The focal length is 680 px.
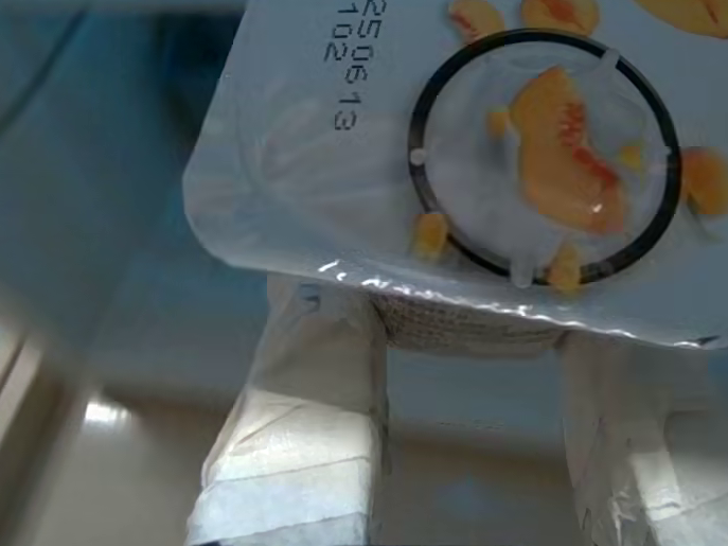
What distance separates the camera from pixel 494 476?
0.333 metres

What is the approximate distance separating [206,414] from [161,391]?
3.5 cm

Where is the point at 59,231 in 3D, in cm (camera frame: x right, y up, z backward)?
(-13.5, 1.9, -31.5)

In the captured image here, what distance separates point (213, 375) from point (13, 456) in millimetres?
126

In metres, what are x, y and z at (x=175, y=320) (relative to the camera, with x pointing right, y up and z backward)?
(-0.094, -0.024, -0.353)

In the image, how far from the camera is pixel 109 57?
320mm

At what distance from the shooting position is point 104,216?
33.9 centimetres

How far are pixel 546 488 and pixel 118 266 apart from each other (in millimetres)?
238

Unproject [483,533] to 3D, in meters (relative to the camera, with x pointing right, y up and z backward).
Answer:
(0.056, -0.122, -0.322)

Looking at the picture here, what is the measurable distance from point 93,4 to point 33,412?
0.742 ft

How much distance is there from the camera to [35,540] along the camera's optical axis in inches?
14.33

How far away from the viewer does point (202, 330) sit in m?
0.348

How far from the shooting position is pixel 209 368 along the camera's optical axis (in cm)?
33.6

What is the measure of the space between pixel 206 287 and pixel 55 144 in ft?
0.328

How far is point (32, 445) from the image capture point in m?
0.381

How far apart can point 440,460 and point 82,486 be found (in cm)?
18.9

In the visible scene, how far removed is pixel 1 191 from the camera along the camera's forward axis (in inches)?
11.12

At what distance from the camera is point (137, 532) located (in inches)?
13.99
